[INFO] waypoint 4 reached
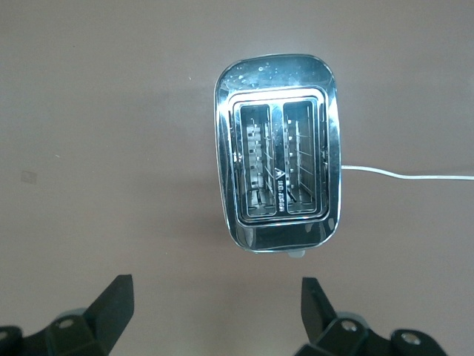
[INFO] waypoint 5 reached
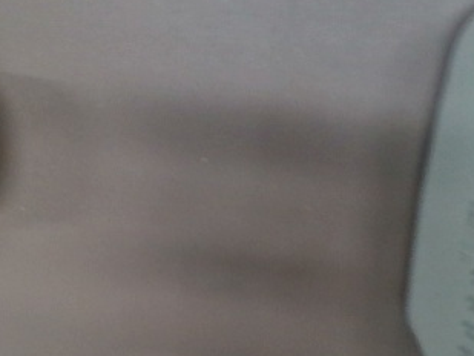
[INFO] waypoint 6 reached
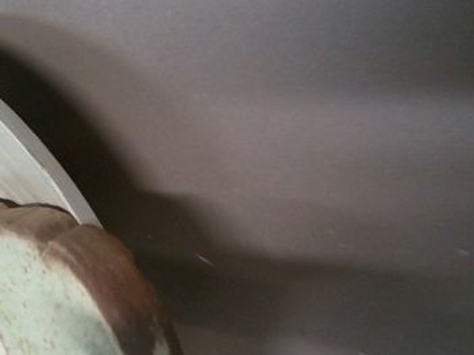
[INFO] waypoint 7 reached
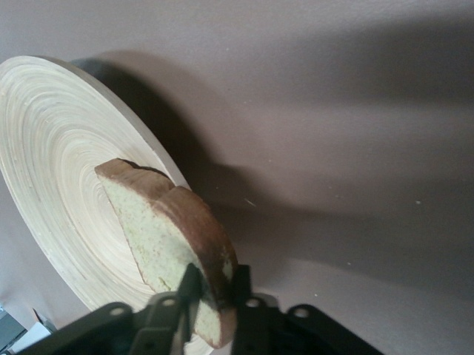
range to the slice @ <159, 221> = 6.0 inches
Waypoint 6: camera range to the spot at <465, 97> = 5.9 inches
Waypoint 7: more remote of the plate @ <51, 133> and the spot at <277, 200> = the plate @ <51, 133>
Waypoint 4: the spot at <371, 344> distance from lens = 4.0 inches
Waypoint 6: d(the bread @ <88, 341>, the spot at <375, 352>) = 4.0 inches
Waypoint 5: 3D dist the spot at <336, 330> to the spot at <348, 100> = 6.6 inches
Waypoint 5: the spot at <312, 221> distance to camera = 16.5 inches
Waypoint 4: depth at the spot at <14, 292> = 23.0 inches
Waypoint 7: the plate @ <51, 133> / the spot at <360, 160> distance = 10.5 inches
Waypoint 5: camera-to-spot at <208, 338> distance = 17.5 inches
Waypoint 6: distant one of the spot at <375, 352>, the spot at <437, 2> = the spot at <375, 352>
